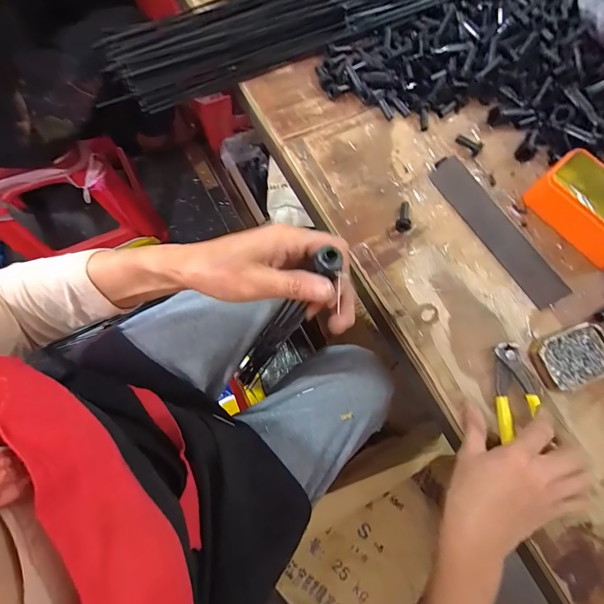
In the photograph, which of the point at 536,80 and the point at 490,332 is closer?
the point at 490,332

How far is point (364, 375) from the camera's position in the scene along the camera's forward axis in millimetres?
505

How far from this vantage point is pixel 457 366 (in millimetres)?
381

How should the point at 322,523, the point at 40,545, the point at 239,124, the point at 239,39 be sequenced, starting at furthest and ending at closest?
1. the point at 239,124
2. the point at 322,523
3. the point at 239,39
4. the point at 40,545

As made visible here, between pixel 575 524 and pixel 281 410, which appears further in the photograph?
pixel 281 410

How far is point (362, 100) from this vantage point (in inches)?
18.11

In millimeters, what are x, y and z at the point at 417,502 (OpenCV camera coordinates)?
(276, 480, 805)

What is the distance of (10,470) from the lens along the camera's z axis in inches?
7.30

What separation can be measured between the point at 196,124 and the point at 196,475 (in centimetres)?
94.3

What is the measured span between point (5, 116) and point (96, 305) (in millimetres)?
534

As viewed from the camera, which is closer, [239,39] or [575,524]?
[575,524]

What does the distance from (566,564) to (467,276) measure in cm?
30.7

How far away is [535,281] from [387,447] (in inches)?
21.20

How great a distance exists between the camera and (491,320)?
0.397 m

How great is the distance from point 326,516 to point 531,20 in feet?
3.062

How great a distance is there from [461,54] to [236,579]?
2.551 ft

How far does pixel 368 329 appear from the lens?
1.119m

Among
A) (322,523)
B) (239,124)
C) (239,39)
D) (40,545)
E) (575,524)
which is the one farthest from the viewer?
(239,124)

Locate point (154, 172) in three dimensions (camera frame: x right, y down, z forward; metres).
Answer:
(-0.535, -0.470, 1.215)

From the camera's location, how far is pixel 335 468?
0.483 meters

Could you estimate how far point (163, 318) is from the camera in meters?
0.464

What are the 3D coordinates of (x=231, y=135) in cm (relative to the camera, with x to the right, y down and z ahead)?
(-20.8, -49.4, 99.4)

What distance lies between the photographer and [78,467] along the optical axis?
0.221 metres
